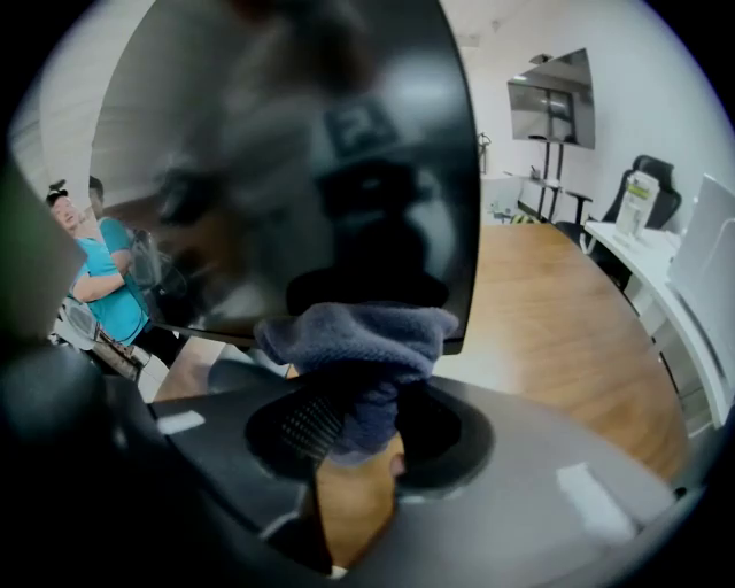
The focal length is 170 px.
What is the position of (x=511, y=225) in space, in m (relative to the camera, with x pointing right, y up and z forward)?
(0.377, 0.165, 0.369)

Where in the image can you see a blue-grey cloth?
[358, 343]

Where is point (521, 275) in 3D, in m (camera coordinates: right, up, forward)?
(0.276, 0.023, 0.253)

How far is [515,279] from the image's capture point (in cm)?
25.1

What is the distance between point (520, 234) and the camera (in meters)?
0.332

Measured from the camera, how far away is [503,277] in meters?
0.262

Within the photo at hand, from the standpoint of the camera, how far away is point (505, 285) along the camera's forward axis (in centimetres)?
24.9

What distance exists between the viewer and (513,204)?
5.923 feet

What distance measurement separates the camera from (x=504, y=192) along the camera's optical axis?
1749mm

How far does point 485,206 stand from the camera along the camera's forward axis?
6.535ft

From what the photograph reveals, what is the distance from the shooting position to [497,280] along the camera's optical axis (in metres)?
0.260
